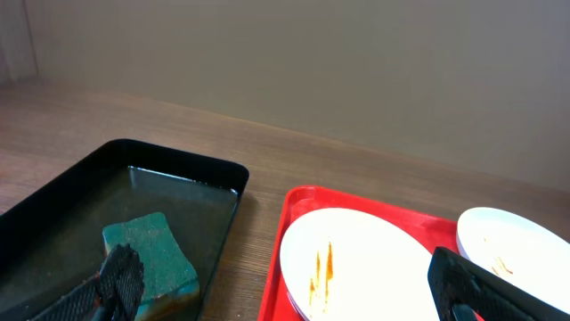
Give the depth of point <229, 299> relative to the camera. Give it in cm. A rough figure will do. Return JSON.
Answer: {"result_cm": 26}
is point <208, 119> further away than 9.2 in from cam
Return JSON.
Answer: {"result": true}
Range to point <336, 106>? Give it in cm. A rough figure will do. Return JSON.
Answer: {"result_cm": 59}
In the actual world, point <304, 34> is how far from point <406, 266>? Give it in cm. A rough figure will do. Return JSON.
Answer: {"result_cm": 42}
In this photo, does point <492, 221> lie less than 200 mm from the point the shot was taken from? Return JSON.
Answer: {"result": false}
